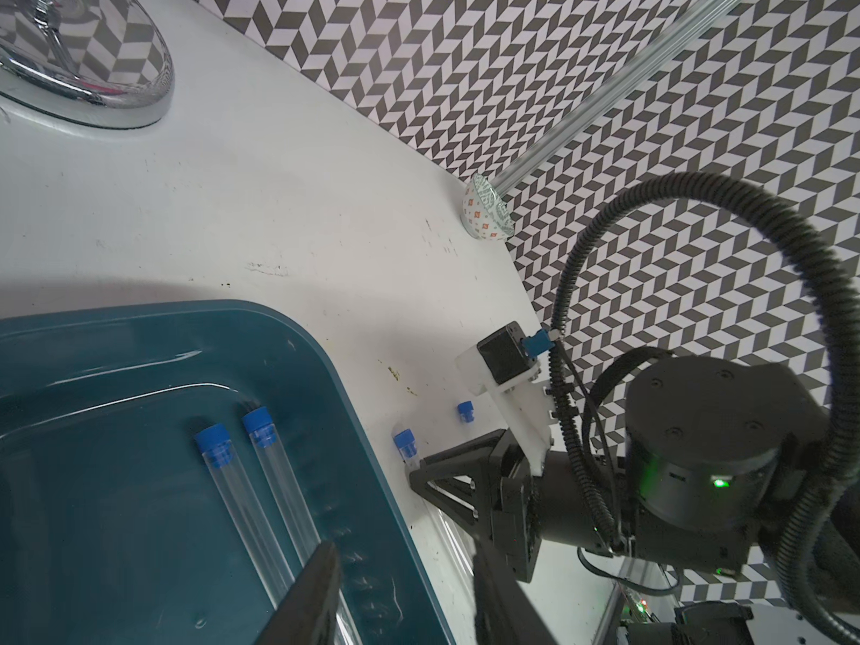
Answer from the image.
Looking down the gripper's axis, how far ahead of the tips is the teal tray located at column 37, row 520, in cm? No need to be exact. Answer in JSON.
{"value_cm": 4}
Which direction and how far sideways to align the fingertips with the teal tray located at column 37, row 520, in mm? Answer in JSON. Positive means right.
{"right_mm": -142}
